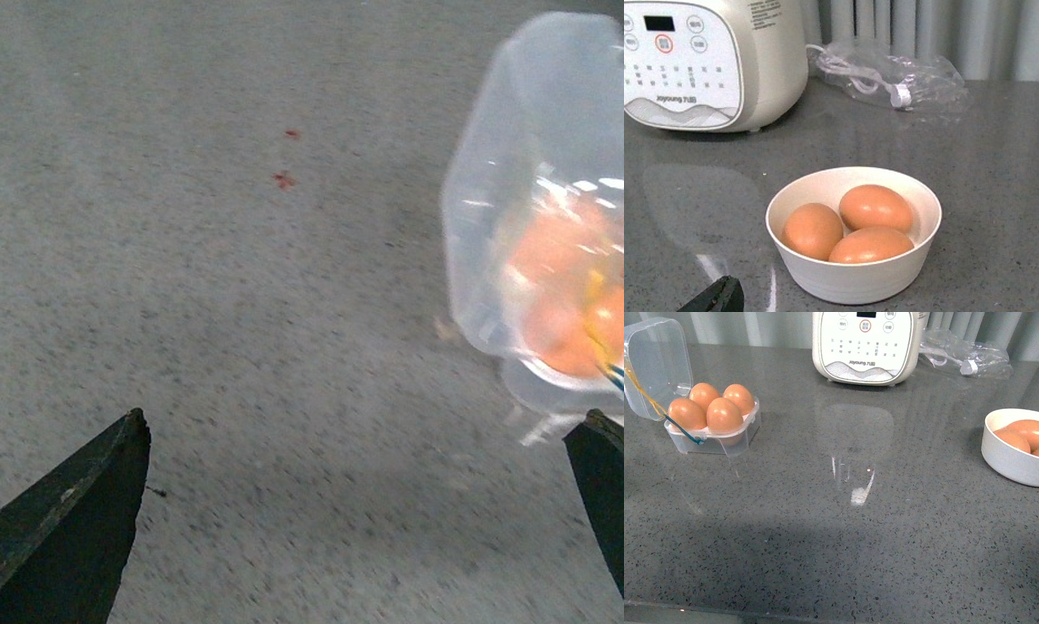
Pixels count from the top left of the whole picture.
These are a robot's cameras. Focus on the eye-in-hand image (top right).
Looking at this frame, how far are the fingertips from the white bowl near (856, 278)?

16.7 centimetres

